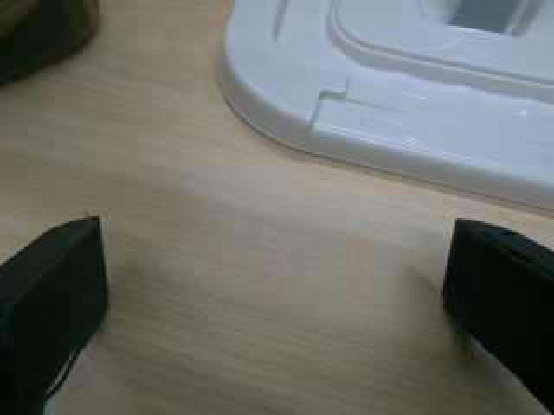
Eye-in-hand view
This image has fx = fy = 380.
<question>The spot at pixel 118,331 nearer to the lens than the spot at pixel 283,121? (Y/N)</question>
<answer>Y</answer>
<question>From the table at 248,260, how far is the spot at pixel 288,317, in cm?</question>
<answer>It comes to 1.8 cm.</answer>
<question>Relative to the camera, is the spot at pixel 288,317 nearer than the spot at pixel 480,142? (Y/N)</question>
<answer>Y</answer>
<question>Give the 3D distance separating the spot at pixel 12,194 and the spot at pixel 118,331. Report lengths in cm.</question>
<answer>Estimated: 5.5 cm.</answer>
<question>Can you tell how far the table at 248,260 is from the camera, in cm?</question>
<answer>Somewhere near 10.4 cm.</answer>
<question>I'd like the distance from the camera to the spot at pixel 534,52. Report lengths in cm.</question>
<answer>It's 13.6 cm away.</answer>
<question>Could you estimate how far the spot at pixel 284,374 is from the camera, in cm?</question>
<answer>That's 9.1 cm.</answer>
<question>Does the spot at pixel 12,194 lie beyond 5 cm of the camera? (Y/N)</question>
<answer>Y</answer>
